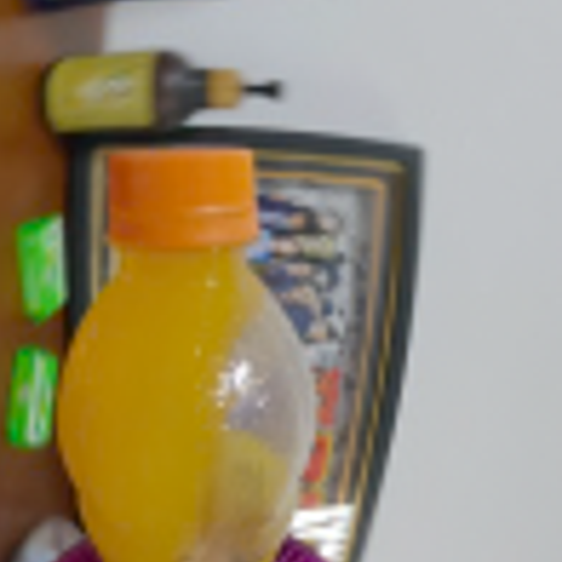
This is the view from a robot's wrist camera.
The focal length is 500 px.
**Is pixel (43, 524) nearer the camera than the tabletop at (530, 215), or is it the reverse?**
Pixel (43, 524), it seems.

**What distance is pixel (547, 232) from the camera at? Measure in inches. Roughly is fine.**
Looks like 22 inches.

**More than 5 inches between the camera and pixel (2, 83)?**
Yes.

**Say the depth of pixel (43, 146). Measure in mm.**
It's 410 millimeters away.

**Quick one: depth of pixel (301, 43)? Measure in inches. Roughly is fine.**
21 inches.

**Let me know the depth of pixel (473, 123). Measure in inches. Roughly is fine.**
Around 22 inches.

